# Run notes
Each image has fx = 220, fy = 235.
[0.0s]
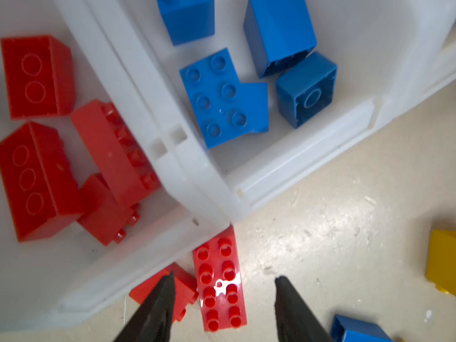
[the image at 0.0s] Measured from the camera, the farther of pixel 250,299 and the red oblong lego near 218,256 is pixel 250,299.
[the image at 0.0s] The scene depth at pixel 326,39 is 13.6cm.
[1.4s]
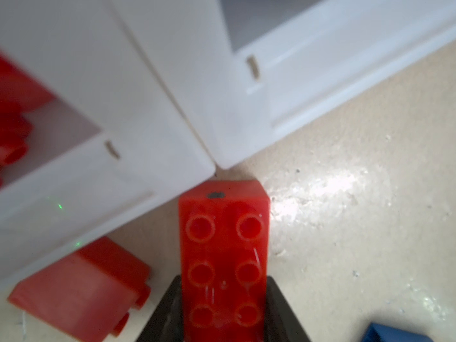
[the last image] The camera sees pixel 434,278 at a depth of 11.5cm.
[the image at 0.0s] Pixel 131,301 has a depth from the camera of 17.7cm.
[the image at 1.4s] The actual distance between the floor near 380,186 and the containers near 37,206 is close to 12.2cm.
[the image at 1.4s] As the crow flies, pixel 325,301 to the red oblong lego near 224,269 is 6.8cm.
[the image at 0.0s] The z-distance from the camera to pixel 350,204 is 17.5cm.
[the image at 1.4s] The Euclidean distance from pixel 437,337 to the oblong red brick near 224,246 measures 14.3cm.
